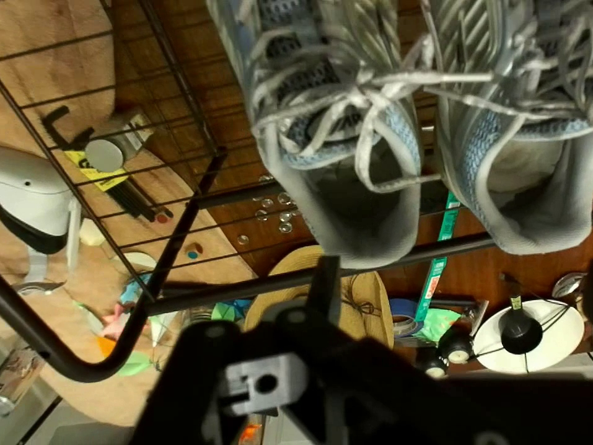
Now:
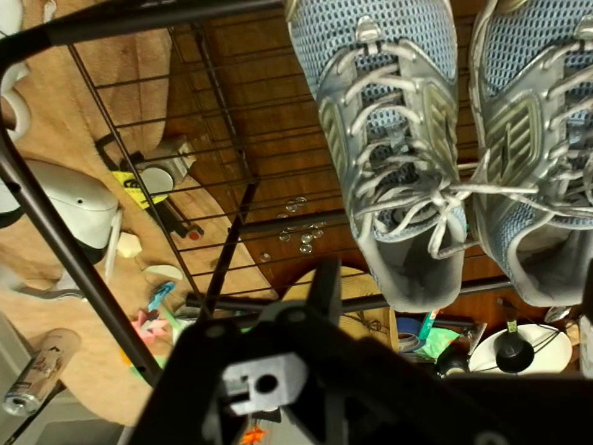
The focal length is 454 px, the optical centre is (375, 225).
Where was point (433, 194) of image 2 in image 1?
[349, 90]
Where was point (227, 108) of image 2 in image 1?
[180, 72]
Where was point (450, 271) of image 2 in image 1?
[403, 212]
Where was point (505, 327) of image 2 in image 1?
[509, 304]
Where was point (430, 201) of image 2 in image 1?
[347, 101]
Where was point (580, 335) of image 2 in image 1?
hidden
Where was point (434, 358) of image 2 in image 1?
[434, 341]
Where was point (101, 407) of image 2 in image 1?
[90, 407]
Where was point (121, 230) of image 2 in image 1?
[83, 216]
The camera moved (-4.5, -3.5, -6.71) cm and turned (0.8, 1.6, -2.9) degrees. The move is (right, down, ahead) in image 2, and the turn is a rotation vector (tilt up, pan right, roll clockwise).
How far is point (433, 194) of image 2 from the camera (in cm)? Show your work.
Same point in image 1: (349, 90)
Lens distortion: small
Corrected for the turn = (349, 90) rotated by (-0.8, -1.6, 2.9) degrees = (343, 95)
Disparity in y = 95 - 194 = -99 px
Pixels from centre = 95 - 225 = -130 px
Depth = (focal length * move down - pixels from centre * move ahead) / disparity = (454 * (-3.5) - (-130) * (-6.71)) / (-99) = (-1589 - 872.3) / (-99) = -2461.3 / (-99) = 24.9 cm
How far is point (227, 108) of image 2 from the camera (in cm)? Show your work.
Same point in image 1: (180, 72)
Lens distortion: small
Corrected for the turn = (180, 72) rotated by (-0.8, -1.6, 2.9) degrees = (174, 67)
Disparity in x = 174 - 227 = -53 px
Pixels from centre = 174 - 375 = -201 px
Depth = (focal length * move right - pixels from centre * move ahead) / disparity = (454 * (-4.5) - (-201) * (-6.71)) / (-53) = (-2043 - 1348.71) / (-53) = -3391.71 / (-53) = 64.0 cm
